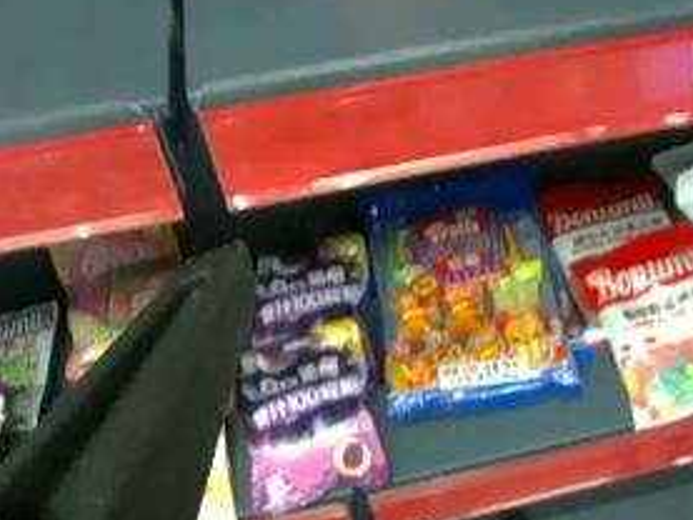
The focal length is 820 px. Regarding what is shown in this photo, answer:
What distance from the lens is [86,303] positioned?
0.83m

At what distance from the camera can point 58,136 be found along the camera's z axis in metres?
0.35

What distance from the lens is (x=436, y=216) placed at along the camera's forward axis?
771mm

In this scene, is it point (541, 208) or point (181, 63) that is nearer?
point (181, 63)

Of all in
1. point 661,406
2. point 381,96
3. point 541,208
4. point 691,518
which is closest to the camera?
point 381,96

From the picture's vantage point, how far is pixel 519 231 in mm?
747

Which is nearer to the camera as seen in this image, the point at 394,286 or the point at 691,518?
the point at 394,286

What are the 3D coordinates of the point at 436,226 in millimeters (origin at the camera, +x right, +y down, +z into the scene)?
(87, -30, 764)

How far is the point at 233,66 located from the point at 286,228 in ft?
1.57

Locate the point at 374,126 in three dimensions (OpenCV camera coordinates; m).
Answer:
(0.013, -0.054, 0.342)

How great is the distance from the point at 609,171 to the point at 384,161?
1.743 feet

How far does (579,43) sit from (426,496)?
442 mm

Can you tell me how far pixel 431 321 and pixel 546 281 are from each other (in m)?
0.11

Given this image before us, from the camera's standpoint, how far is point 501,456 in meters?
0.65

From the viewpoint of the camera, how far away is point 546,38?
33.0 cm

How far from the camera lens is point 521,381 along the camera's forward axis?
2.169 ft

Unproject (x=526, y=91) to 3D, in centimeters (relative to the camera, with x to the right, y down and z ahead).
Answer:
(7.5, -7.0, 33.5)

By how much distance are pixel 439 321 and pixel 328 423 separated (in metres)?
0.13

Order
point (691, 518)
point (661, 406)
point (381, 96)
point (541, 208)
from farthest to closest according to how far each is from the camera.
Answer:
1. point (691, 518)
2. point (541, 208)
3. point (661, 406)
4. point (381, 96)

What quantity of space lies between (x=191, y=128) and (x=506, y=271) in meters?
0.42

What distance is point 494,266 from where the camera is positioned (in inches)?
28.65

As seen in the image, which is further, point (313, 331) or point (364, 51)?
point (313, 331)

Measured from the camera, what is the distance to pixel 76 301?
0.84 m
